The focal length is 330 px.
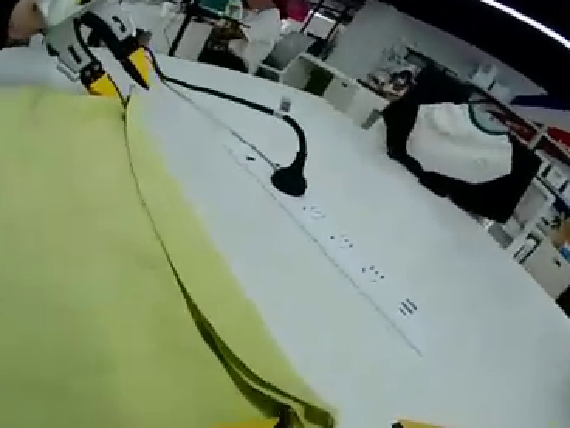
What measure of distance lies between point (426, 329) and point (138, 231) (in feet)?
0.760

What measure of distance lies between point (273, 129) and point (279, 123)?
0.169 feet

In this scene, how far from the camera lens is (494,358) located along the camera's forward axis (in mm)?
248

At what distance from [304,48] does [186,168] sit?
2.338m

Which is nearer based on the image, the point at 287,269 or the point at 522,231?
the point at 287,269

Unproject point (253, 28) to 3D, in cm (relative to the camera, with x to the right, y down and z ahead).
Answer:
(-27.1, -131.8, 204.3)

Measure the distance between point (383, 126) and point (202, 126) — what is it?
677 mm

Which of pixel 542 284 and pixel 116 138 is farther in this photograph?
pixel 542 284

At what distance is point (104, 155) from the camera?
23.6 cm

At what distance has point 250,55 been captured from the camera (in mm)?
2167

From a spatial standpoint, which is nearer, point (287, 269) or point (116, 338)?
point (116, 338)

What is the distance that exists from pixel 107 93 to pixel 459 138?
2.753 ft

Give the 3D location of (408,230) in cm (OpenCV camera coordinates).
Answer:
(16.0, 1.8, 40.5)

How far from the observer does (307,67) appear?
3.877m

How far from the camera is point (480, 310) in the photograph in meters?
0.318

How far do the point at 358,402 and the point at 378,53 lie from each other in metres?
6.322

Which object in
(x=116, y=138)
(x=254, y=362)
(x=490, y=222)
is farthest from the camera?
(x=490, y=222)

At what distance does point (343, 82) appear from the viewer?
3232 millimetres

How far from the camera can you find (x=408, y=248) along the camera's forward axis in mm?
358

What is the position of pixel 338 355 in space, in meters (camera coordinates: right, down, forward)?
(0.031, 0.084, 0.179)

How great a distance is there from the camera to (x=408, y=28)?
500.5 cm

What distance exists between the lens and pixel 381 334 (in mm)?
213

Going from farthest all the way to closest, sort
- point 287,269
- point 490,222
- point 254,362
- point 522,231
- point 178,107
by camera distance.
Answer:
point 522,231
point 490,222
point 178,107
point 287,269
point 254,362
